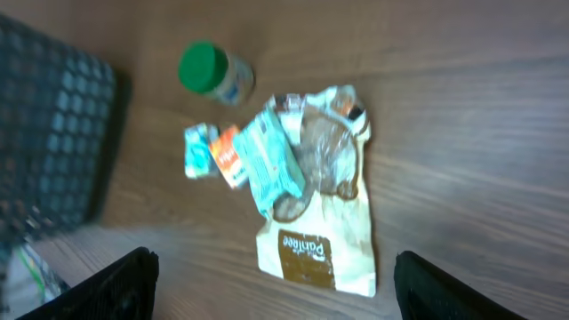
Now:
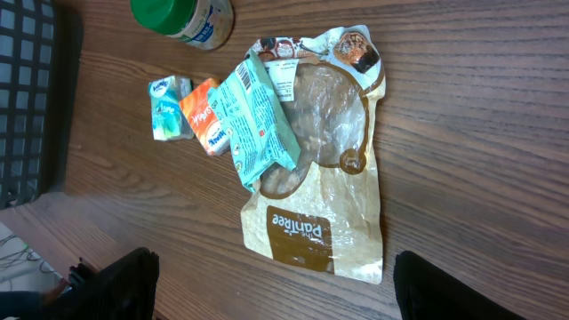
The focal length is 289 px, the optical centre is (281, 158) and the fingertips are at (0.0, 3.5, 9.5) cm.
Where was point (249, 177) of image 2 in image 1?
[264, 204]
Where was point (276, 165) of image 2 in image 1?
[286, 194]
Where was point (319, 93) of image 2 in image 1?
[319, 137]
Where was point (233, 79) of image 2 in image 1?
[253, 127]
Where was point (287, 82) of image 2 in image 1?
[295, 129]
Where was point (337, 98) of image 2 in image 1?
[333, 141]
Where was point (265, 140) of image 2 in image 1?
[277, 174]
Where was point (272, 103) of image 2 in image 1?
[283, 145]
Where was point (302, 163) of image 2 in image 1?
[307, 192]
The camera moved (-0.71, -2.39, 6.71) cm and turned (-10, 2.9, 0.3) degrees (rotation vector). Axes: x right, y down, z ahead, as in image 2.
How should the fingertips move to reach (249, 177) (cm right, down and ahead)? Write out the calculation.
Match in image 1: (264, 204)
Lens distortion: small
Corrected for the turn = (264, 204) rotated by (10, -2.9, -0.3) degrees = (250, 153)
Shift in y = 153 − 177 = -24 px
Pixels from centre = 153 − 158 = -5 px
Depth = (focal length × move down − pixels from centre × move ahead) ÷ shift = (289 × (-2.39) − (-5) × 6.71) ÷ (-24) = (-690.71 − (-33.55)) ÷ (-24) = -657.16 ÷ (-24) = 27.4 cm
Right of the camera = (x − centre x) × depth ÷ focal length = (249 − 281) × 27.4 ÷ 289 = -3.0 cm
Down from the camera = (y − centre y) × depth ÷ focal length = (177 − 158) × 27.4 ÷ 289 = 1.8 cm
From the fingertips = (right, down, depth) − fingertips = (-3.0, 1.8, 27.4) − (0.0, 3.5, 9.5) = (-3.0, -1.7, 17.9) cm
Would the fingertips close on that exact spot? no
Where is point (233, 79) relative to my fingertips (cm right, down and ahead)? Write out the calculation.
Match in image 1: (253, 127)
Lens distortion: small
Corrected for the turn = (253, 127) rotated by (10, -2.9, -0.3) degrees = (237, 74)
Shift in y = 74 − 79 = -5 px, too small to triangulate
Depth by eye ≈ 28.1 cm
Right of the camera = (x − centre x) × depth ÷ focal length = (233 − 281) × 28.1 ÷ 289 = -4.7 cm
Down from the camera = (y − centre y) × depth ÷ focal length = (79 − 158) × 28.1 ÷ 289 = -7.7 cm
From the fingertips = (right, down, depth) − fingertips = (-4.7, -7.7, 28.1) − (0.0, 3.5, 9.5) = (-4.7, -11.2, 18.6) cm
Would the fingertips close on that exact spot? no
